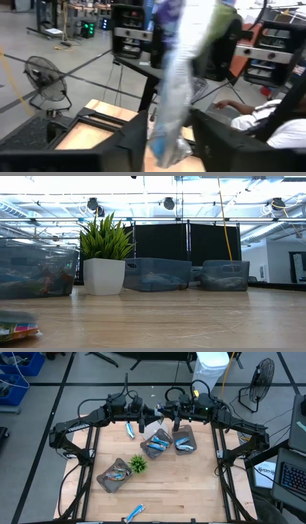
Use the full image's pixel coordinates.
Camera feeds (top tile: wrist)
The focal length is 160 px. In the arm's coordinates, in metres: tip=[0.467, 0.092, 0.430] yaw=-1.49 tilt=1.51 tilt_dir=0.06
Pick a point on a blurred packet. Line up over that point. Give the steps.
Blurred packet: at (177, 91)
Spot straight below the gripper: (168, 114)
Offset right in the picture ≈ -0.004 m
Offset up in the picture ≈ -0.016 m (measured in the arm's xy plane; from this camera angle, the point appears above the landing spot)
Picture right, in the arm's axes = (cos(yaw), sin(yaw)) = (cos(-1.49), sin(-1.49)) = (0.081, -0.997)
Picture up, in the arm's axes = (-sin(yaw), cos(yaw)) = (0.997, 0.081)
Move = offset right · picture right + offset up · picture up = -0.004 · (0.081, -0.997) + (-0.016) · (0.997, 0.081) = (-0.016, 0.003) m
New position = tip + move = (0.467, 0.092) + (-0.016, 0.003) = (0.451, 0.095) m
Length of the move = √((-0.016)² + 0.003²) = 0.016 m
Lined up already (within 0.02 m)? 0.016 < 0.02, so yes
